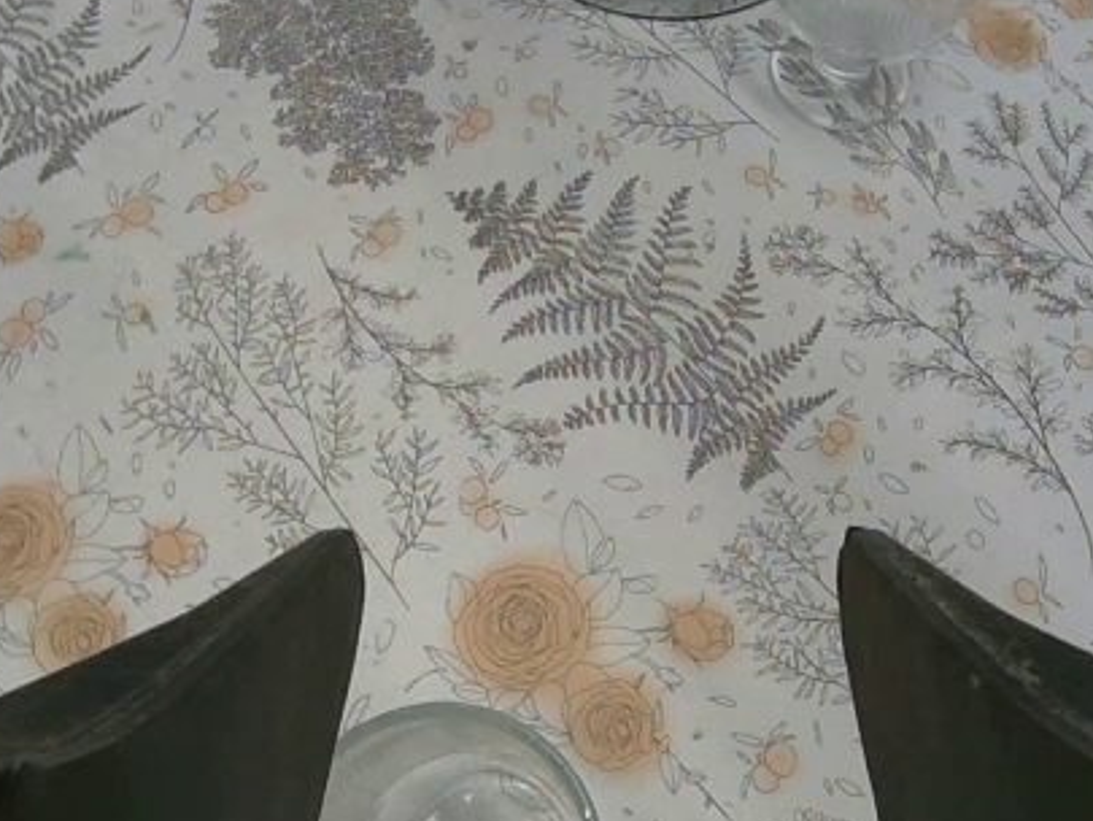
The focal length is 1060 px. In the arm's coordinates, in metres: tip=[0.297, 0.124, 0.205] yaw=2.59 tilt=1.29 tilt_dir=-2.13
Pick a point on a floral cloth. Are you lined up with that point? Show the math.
Floral cloth: at (203, 217)
Spot straight below the gripper: (593, 737)
Error right in the picture ≈ -0.147 m
Error up in the picture ≈ 0.183 m
Picture right, in the arm's axes = (cos(yaw), sin(yaw)) = (cos(2.59), sin(2.59)) = (-0.852, 0.524)
Picture up, in the arm's axes = (-sin(yaw), cos(yaw)) = (-0.524, -0.852)
Move = error right × picture right + error up × picture up = -0.147 × (-0.852, 0.524) + 0.183 × (-0.524, -0.852) = (0.029, -0.233) m
Goal = tip + move = (0.297, 0.124) + (0.029, -0.233) = (0.326, -0.109) m
Length of the move = √(0.029² + (-0.233)²) = 0.235 m
Lined up (within 0.02 m)? 0.235 ≥ 0.02, so no
